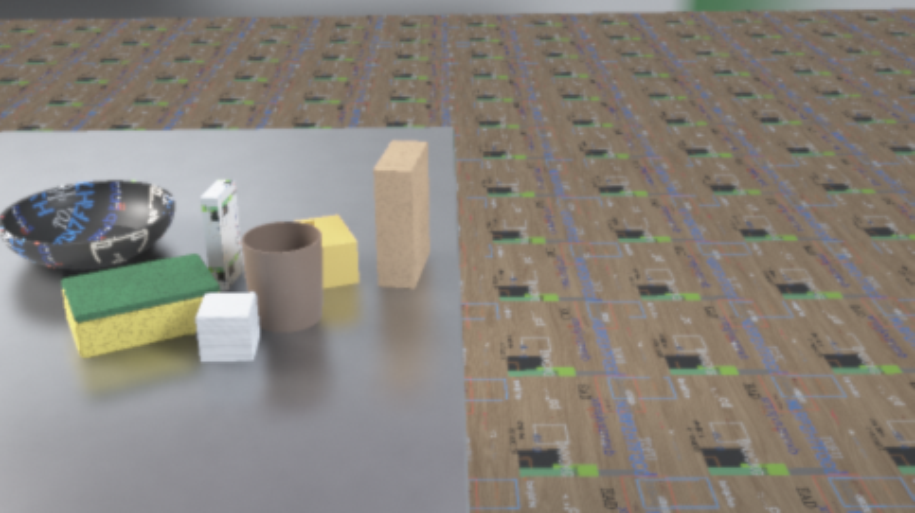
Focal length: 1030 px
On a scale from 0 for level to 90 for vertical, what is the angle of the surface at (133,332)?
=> 90 degrees
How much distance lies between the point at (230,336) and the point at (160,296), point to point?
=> 65 mm
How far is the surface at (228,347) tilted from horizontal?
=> 90 degrees
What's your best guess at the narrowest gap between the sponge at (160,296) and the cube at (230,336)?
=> 9 mm
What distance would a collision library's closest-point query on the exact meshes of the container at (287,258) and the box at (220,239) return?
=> 38 mm
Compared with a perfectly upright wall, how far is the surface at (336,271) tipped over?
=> 0 degrees
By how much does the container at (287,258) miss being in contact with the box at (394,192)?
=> 51 mm
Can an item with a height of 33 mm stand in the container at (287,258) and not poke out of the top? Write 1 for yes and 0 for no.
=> 1
